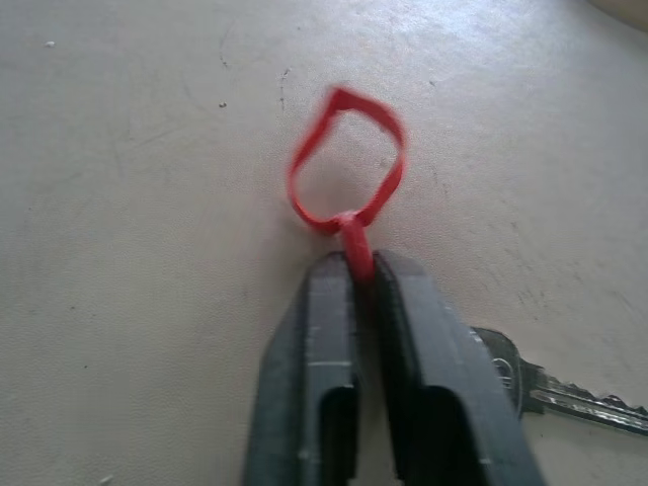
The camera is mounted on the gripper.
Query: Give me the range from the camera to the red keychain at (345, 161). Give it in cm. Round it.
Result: Approx. 11 centimeters
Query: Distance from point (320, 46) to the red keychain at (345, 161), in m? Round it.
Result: Approx. 0.06 meters
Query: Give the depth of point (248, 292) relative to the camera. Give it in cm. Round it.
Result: Approx. 10 centimeters
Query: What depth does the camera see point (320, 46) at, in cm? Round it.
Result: Approx. 14 centimeters
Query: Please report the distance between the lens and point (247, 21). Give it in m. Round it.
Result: Approx. 0.14 meters
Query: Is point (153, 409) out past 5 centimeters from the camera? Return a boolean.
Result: True
